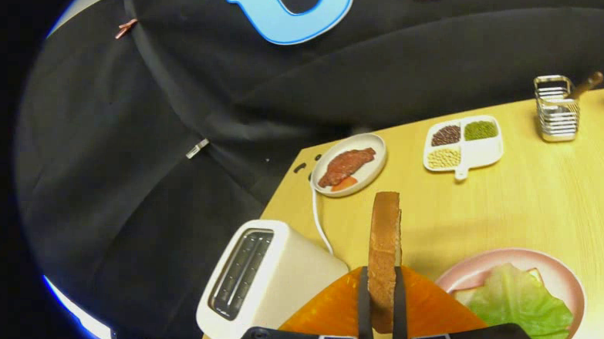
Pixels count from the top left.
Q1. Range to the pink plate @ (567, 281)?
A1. 0.129 m

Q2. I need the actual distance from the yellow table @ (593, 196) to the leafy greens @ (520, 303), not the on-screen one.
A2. 0.220 m

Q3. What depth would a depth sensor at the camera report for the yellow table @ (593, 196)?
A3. 0.166 m

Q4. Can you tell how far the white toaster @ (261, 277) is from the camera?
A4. 0.240 m

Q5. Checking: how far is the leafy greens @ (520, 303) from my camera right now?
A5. 0.145 m

